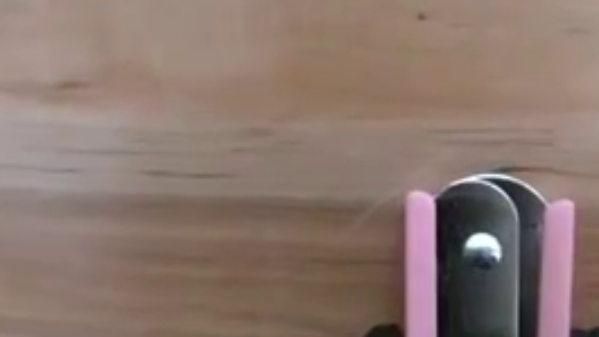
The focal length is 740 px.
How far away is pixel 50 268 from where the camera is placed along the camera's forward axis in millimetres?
112

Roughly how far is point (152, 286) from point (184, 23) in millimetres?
37

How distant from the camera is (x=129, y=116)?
0.11 metres

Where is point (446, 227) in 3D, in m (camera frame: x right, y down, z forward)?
(0.019, 0.008, 0.093)

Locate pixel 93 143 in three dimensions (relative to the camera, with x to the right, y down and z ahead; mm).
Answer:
(-28, -3, 108)

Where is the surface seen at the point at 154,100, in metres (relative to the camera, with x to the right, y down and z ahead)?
(-0.019, -0.009, 0.105)

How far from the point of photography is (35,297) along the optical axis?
11.3 cm

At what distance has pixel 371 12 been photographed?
0.10 metres

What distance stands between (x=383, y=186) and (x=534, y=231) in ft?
0.07

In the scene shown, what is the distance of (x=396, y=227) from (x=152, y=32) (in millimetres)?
42

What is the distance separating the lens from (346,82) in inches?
3.86

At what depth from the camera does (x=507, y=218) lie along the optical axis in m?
0.09

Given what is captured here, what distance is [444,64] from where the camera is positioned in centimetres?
9.5

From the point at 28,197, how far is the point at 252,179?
33 mm

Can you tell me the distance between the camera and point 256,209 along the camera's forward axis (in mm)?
103

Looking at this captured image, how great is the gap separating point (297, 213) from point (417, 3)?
0.03 m

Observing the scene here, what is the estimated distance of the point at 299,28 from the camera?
3.89 inches

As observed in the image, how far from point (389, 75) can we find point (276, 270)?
1.22 inches
